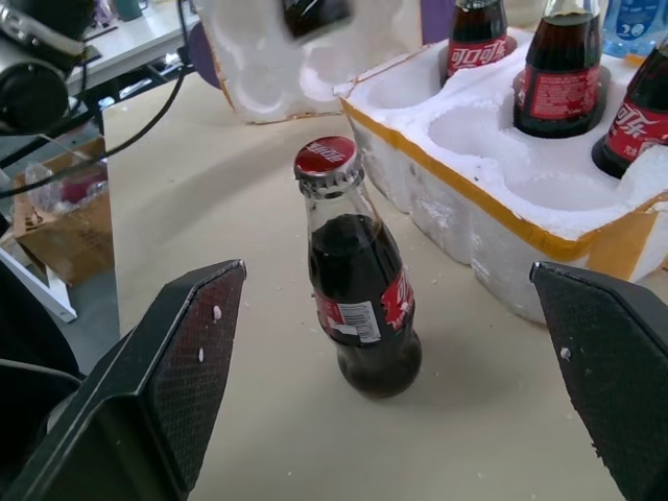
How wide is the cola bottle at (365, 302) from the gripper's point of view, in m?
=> Approximately 0.046 metres.
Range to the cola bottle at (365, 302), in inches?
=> Approximately 8.1 inches.
